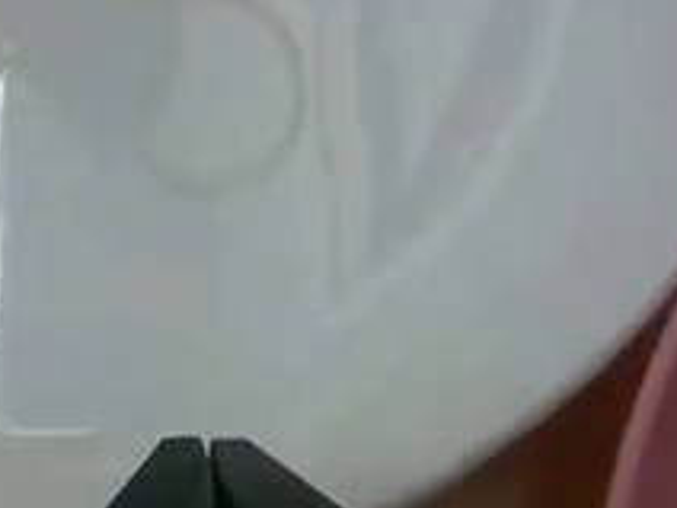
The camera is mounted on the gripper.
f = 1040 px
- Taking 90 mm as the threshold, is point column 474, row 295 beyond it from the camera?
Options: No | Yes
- Yes
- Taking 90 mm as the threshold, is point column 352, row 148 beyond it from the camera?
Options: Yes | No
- Yes
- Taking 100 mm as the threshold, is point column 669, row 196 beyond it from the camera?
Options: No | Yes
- Yes
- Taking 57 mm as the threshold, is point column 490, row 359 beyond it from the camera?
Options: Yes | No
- Yes
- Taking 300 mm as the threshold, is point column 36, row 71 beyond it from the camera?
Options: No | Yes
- No
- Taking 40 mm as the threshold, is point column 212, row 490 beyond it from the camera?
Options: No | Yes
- Yes
